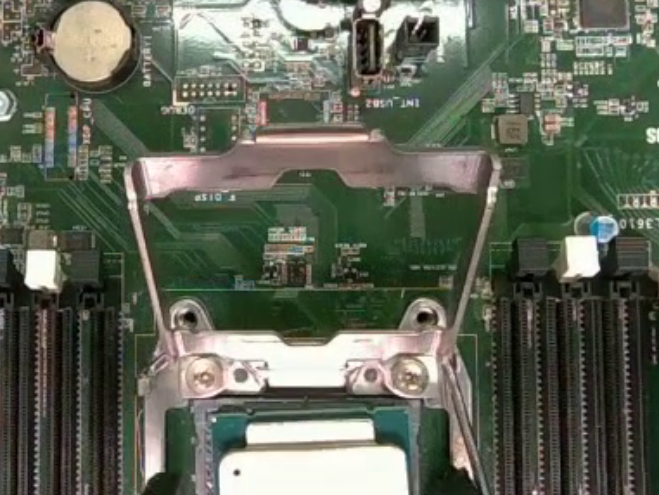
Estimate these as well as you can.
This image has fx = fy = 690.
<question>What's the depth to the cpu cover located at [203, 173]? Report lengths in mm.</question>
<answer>About 159 mm.</answer>
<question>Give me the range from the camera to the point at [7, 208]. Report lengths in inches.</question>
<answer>Around 6.3 in.</answer>
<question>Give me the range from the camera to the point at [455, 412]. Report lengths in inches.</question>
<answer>Approximately 6.4 in.</answer>
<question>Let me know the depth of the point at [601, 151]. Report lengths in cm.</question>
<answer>Roughly 16.8 cm.</answer>
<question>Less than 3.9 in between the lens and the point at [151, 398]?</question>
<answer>no</answer>
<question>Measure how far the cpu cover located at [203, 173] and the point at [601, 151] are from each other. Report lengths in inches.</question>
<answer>That's roughly 3.7 in.</answer>
